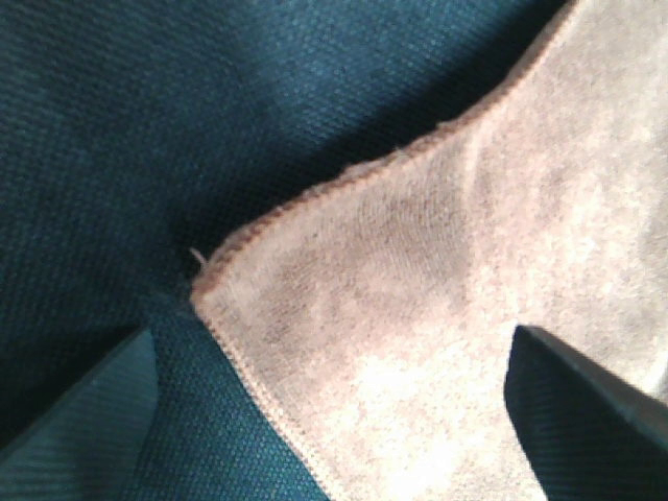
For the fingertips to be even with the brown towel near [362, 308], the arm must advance 15 millimeters.
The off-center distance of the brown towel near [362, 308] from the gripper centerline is 8 millimeters right.
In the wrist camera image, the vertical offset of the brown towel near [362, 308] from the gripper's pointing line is 6 millimeters up.
